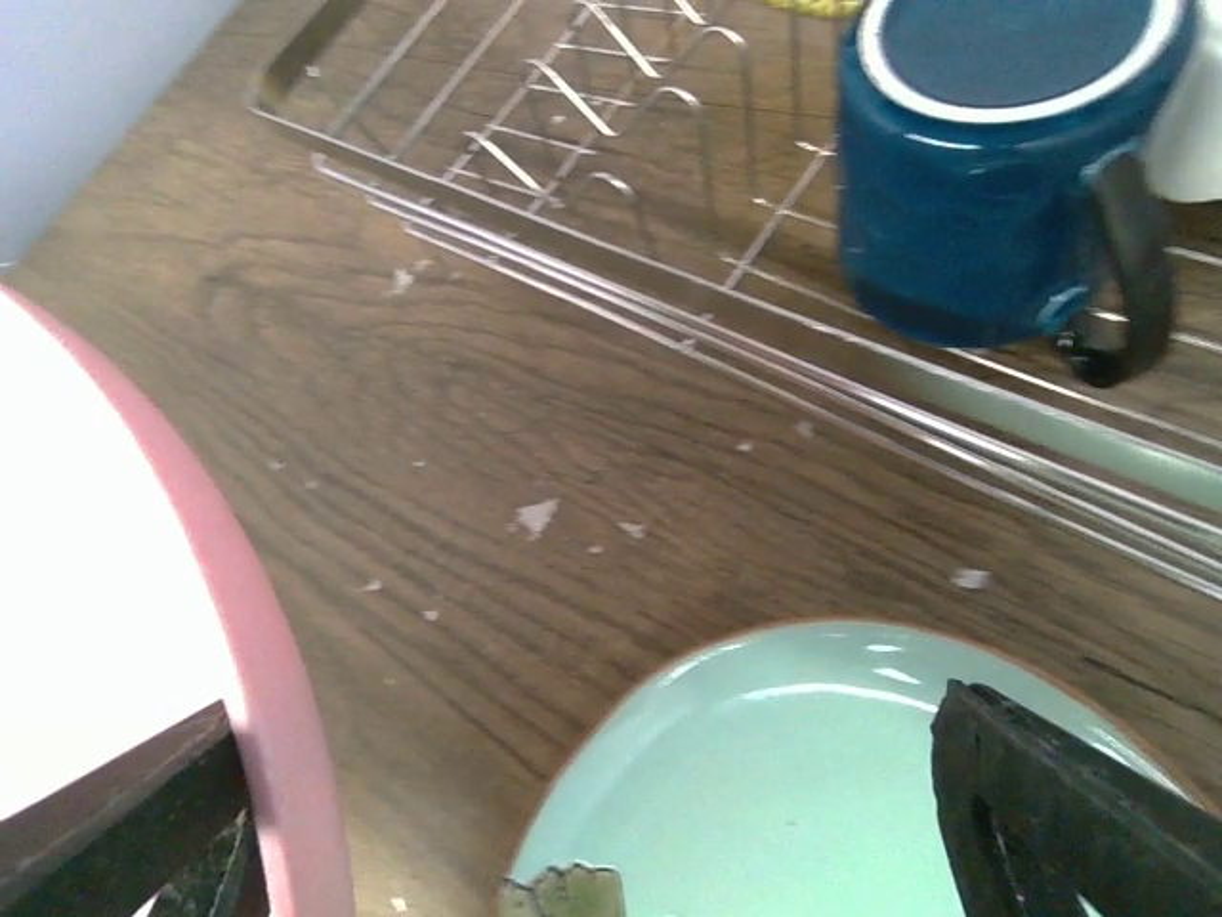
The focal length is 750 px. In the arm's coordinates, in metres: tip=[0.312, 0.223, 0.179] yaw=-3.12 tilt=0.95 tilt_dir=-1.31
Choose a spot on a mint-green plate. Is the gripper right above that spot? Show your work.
Mint-green plate: at (753, 784)
Where the gripper would land: (771, 789)
Gap right in the picture ≈ -0.005 m
Gap up in the picture ≈ 0.001 m
Picture right, in the arm's axes = (cos(yaw), sin(yaw)) = (cos(-3.12), sin(-3.12)) = (-1.000, -0.022)
Picture up, in the arm's axes = (-sin(yaw), cos(yaw)) = (0.022, -1.000)
Move = gap right * picture right + gap up * picture up = -0.005 * (-1.000, -0.022) + 0.001 * (0.022, -1.000) = (0.005, -0.001) m
New position = tip + move = (0.312, 0.223) + (0.005, -0.001) = (0.317, 0.222) m
Distance to move = sqrt(0.005^2 + (-0.001)^2) = 0.005 m
Lined up (within 0.02 m)? 0.005 < 0.02, so yes
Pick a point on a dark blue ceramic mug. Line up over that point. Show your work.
Dark blue ceramic mug: at (999, 115)
Where the gripper would land: (771, 789)
Gap right in the picture ≈ 0.078 m
Gap up in the picture ≈ 0.138 m
Picture right, in the arm's axes = (cos(yaw), sin(yaw)) = (cos(-3.12), sin(-3.12)) = (-1.000, -0.022)
Picture up, in the arm's axes = (-sin(yaw), cos(yaw)) = (0.022, -1.000)
Move = gap right * picture right + gap up * picture up = 0.078 * (-1.000, -0.022) + 0.138 * (0.022, -1.000) = (-0.075, -0.140) m
New position = tip + move = (0.312, 0.223) + (-0.075, -0.140) = (0.237, 0.083) m
Distance to move = sqrt((-0.075)^2 + (-0.140)^2) = 0.159 m
Lined up before the move (within 0.02 m)? 0.159 >= 0.02, so no
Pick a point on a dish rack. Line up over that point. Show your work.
Dish rack: at (631, 157)
Where the gripper would land: (771, 789)
Gap right in the picture ≈ -0.046 m
Gap up in the picture ≈ 0.289 m
Picture right, in the arm's axes = (cos(yaw), sin(yaw)) = (cos(-3.12), sin(-3.12)) = (-1.000, -0.022)
Picture up, in the arm's axes = (-sin(yaw), cos(yaw)) = (0.022, -1.000)
Move = gap right * picture right + gap up * picture up = -0.046 * (-1.000, -0.022) + 0.289 * (0.022, -1.000) = (0.052, -0.288) m
New position = tip + move = (0.312, 0.223) + (0.052, -0.288) = (0.364, -0.065) m
Distance to move = sqrt(0.052^2 + (-0.288)^2) = 0.293 m
Lined up before the move (within 0.02 m)? 0.293 >= 0.02, so no
